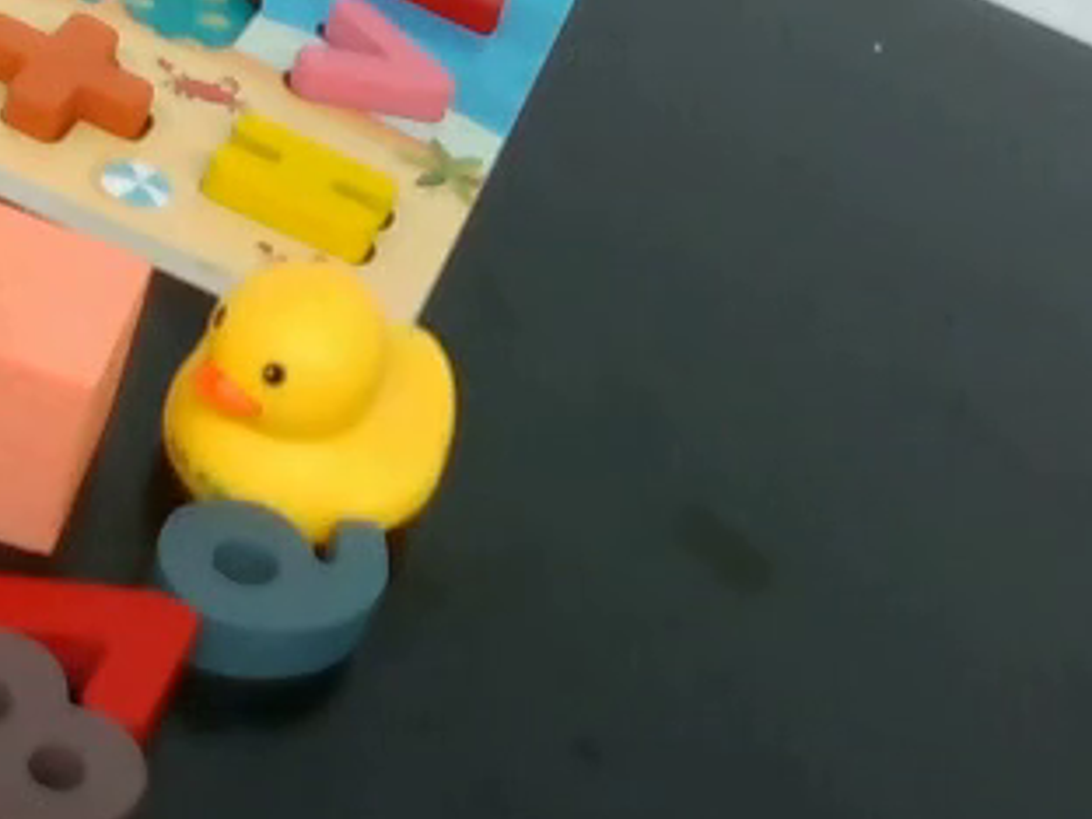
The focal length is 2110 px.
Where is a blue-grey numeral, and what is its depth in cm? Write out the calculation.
Location: (278, 586)
Edges: (159, 579), (373, 616)
Size in the image = sqrt((373 - 159)^2 + (616 - 579)^2) = 217 px
Actual size ≈ 3.4 cm
Depth = focal length * actual size / size in the image = 2110 * 3.4 / 217 = 33.1 cm
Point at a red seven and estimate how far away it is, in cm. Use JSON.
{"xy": [50, 645], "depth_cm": 30.6}
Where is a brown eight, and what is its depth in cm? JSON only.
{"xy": [12, 757], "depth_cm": 28.7}
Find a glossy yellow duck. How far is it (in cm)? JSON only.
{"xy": [306, 400], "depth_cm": 33.3}
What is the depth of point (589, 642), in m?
0.357
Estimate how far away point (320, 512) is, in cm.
34.2
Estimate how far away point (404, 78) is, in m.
0.439
